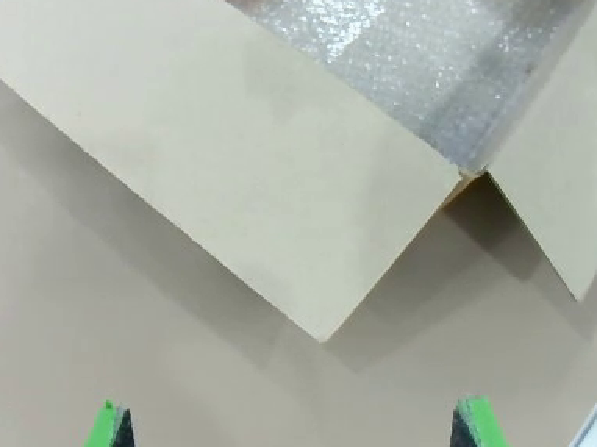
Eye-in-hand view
Checking: how far is point (41,97) from my camera right now?
A: 35.5 cm B: 19.3 cm
A
What's the depth to point (255,149)?
A: 9.1 cm B: 32.5 cm C: 4.8 cm D: 17.2 cm
B
Need the closer of point (266,74) and point (46,316) to the camera.
A: point (46,316) B: point (266,74)
B
What depth does the camera see point (185,349) at?
A: 77.5 cm B: 37.0 cm
B
i need the depth for point (144,66)
A: 33.5 cm B: 67.7 cm
A
